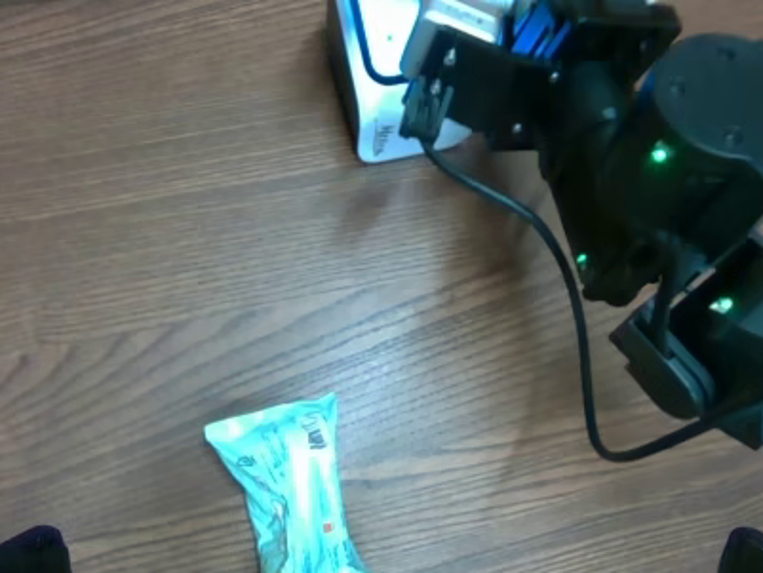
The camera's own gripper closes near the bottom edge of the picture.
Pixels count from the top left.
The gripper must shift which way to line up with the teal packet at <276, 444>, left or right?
left

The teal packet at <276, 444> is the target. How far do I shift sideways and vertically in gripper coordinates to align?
left: 6.5 cm and down: 14.9 cm

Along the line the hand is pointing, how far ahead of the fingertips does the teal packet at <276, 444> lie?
about 24.2 cm

